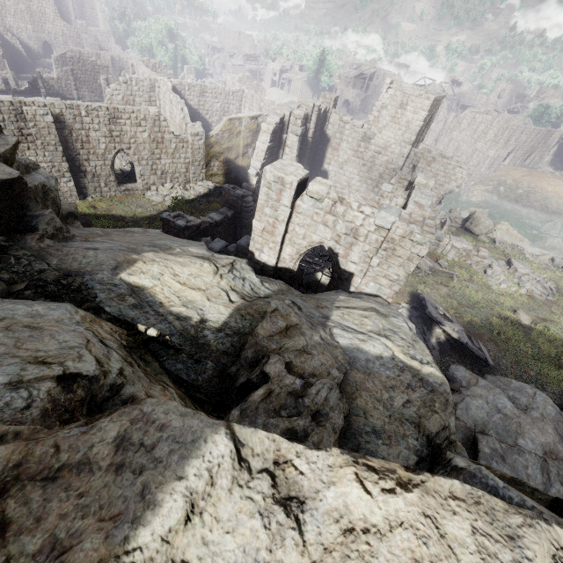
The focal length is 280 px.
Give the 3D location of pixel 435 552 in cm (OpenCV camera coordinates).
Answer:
(90, 159, 165)

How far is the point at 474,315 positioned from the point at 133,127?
26841 millimetres

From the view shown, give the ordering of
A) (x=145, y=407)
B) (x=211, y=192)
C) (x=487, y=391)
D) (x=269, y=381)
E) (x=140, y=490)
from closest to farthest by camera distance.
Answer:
(x=140, y=490)
(x=145, y=407)
(x=269, y=381)
(x=487, y=391)
(x=211, y=192)

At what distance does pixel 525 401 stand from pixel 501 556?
1315cm

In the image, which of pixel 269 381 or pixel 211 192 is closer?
pixel 269 381

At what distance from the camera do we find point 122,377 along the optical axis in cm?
317

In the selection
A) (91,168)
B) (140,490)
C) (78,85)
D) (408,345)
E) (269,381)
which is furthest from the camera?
(78,85)

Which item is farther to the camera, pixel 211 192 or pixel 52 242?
pixel 211 192

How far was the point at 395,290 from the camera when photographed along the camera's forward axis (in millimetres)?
10031

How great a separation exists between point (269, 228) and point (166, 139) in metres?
17.1

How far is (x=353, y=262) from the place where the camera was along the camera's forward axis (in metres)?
10.5

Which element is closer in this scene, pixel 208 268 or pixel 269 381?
pixel 269 381

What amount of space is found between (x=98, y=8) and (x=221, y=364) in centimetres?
9056

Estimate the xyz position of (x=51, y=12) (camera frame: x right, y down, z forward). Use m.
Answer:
(-43.90, -51.28, 53.72)

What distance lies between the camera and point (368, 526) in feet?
5.49

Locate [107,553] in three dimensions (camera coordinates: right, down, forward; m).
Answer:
(-0.76, 1.20, 1.24)

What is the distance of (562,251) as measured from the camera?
33406mm

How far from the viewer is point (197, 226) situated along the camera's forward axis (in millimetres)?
13898

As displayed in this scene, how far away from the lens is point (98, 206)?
70.7 ft

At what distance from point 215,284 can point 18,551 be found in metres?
4.83

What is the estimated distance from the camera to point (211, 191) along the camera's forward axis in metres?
26.0

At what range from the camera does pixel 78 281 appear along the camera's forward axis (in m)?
4.82

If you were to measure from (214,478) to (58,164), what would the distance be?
25.2 m
